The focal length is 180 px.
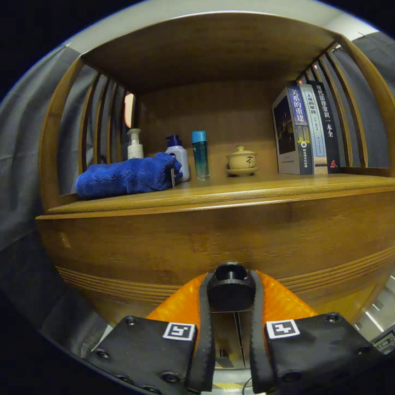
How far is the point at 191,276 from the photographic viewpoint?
6.23 inches

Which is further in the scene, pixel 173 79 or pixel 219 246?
pixel 173 79

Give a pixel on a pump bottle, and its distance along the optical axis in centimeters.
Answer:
(134, 144), 46.3 centimeters

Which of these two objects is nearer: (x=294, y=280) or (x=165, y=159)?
(x=294, y=280)

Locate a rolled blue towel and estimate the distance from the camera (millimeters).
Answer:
(125,175), 259 millimeters

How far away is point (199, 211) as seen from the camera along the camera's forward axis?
154 mm

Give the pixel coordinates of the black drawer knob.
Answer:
(230, 281)

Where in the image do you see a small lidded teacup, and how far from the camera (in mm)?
(242, 159), 427 mm

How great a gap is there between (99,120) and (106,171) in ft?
0.647

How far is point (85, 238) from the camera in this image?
178mm

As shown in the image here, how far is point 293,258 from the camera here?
0.144 m

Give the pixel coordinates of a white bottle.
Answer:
[178, 156]

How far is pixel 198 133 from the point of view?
0.435 meters

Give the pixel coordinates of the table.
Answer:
(261, 189)

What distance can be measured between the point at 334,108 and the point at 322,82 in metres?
0.093

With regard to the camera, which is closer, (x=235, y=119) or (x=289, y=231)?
(x=289, y=231)

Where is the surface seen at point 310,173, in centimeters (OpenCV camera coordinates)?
(23.7, -6.2, 32.4)

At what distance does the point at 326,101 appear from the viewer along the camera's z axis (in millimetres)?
279

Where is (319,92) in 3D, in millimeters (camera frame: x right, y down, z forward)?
(266, -293, 277)

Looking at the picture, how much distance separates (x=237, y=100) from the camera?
479 millimetres

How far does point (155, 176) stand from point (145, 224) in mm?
119

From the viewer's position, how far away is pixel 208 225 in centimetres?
15.3

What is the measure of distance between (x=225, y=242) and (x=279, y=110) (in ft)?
1.430
